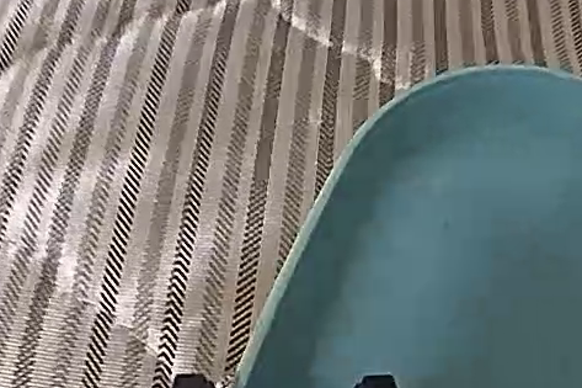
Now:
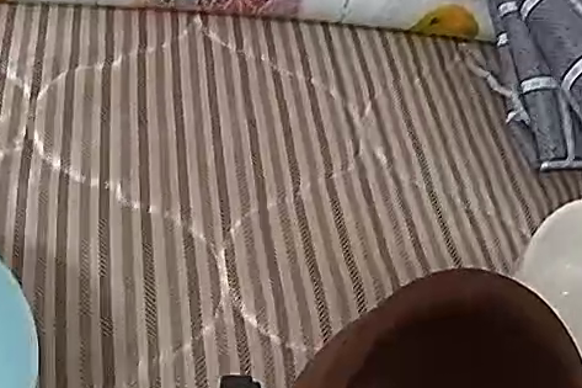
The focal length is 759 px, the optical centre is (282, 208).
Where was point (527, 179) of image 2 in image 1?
out of view
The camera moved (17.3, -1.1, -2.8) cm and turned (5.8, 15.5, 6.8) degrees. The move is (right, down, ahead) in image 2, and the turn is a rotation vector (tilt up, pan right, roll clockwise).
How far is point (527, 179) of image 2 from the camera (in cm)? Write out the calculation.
In image 1: out of view, so can't triangulate
Depth by eye ~ 35.7 cm
